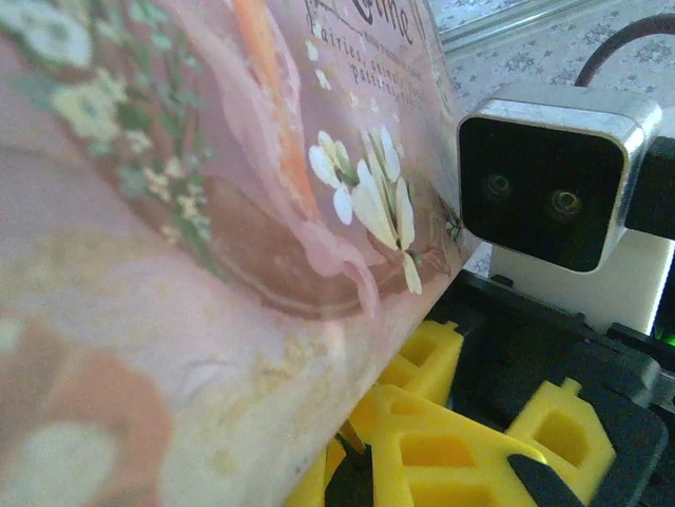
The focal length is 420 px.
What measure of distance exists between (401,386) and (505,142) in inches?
2.65

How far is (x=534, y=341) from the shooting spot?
12.6 centimetres

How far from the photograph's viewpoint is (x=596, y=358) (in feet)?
0.353

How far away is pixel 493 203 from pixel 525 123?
0.084 feet

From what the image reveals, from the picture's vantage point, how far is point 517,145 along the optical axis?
0.103 metres

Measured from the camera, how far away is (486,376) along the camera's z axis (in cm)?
13.9

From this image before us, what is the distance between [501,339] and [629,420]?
0.142 feet

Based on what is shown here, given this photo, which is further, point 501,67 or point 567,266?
point 501,67

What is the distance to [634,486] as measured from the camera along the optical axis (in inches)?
3.25

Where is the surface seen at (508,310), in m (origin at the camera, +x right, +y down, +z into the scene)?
(0.052, 0.017, 0.129)

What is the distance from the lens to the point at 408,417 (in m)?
0.074

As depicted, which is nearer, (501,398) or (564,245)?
(564,245)

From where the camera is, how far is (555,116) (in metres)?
0.096

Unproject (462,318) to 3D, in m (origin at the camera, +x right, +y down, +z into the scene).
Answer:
(0.037, 0.020, 0.129)

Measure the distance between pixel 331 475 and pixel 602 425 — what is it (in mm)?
70

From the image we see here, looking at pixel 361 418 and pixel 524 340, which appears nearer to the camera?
pixel 361 418

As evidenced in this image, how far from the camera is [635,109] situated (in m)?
0.092

